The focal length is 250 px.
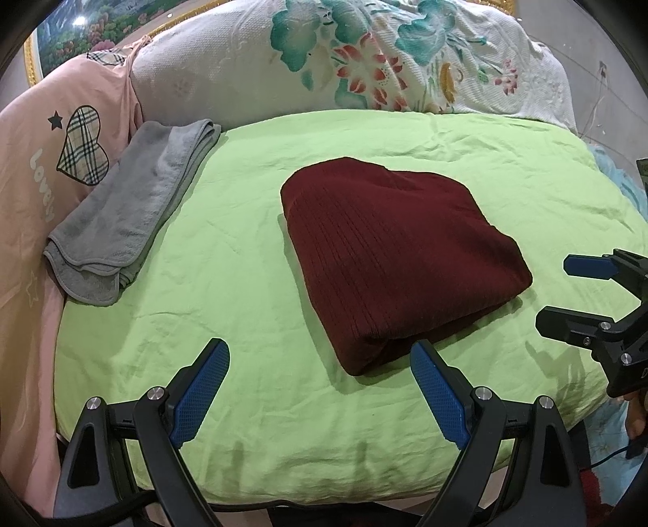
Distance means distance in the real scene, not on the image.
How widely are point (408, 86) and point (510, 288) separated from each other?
570 millimetres

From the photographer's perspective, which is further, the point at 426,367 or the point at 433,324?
the point at 433,324

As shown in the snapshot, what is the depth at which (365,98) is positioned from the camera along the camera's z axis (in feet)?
1.698

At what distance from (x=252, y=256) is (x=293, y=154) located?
254 mm

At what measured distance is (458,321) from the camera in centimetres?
21.3

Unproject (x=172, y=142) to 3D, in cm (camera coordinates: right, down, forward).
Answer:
(-33.9, -30.7, 45.4)

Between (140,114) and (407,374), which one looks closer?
(407,374)

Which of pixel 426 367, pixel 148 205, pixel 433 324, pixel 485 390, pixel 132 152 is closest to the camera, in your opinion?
pixel 485 390

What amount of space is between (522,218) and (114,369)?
2.031 feet

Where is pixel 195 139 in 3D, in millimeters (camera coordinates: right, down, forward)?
(-277, -303, 457)

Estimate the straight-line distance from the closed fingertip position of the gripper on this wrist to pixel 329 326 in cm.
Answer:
7.3

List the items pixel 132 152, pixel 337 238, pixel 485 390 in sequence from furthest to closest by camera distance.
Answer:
1. pixel 132 152
2. pixel 337 238
3. pixel 485 390

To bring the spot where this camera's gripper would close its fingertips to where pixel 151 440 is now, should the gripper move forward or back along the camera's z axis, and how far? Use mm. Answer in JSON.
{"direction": "back", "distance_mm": 82}

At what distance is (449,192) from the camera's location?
0.939ft

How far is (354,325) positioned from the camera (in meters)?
0.179

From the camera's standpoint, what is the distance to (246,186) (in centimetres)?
41.8

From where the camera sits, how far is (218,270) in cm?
30.7

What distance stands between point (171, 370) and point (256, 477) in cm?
14.4

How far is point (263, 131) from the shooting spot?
1.693 feet

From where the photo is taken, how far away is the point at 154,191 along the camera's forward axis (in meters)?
0.388

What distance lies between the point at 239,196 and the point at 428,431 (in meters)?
0.424

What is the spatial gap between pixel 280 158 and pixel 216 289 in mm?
298

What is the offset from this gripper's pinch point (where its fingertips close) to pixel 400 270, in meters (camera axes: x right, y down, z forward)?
(0.066, -0.038, 0.061)

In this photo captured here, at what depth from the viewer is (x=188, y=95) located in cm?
46.1

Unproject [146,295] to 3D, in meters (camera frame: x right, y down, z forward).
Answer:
(-0.245, 0.031, 0.296)

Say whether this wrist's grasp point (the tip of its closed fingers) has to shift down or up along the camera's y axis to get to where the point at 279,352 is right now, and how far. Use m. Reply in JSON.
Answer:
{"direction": "down", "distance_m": 0.041}

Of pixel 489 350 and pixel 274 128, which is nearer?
pixel 489 350
